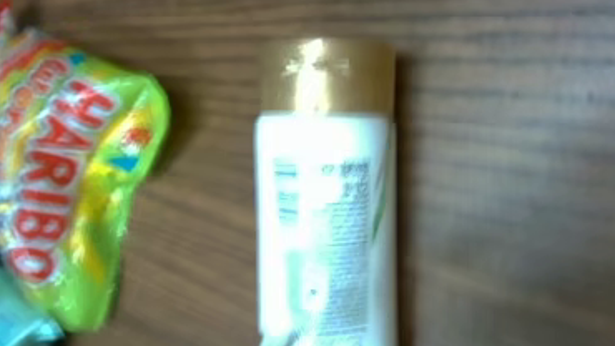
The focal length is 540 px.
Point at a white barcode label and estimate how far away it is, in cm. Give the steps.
Position in the image: (285, 170)
Endpoints: (286, 162), (286, 225)
Apparent size = 225 - 162 = 63 px
True size: about 2.1 cm
Depth = focal length * true size / apparent size = 540 * 2.1 / 63 = 18.0 cm
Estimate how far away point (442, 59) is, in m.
0.197
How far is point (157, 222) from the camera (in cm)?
26.7
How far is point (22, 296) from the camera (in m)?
0.282
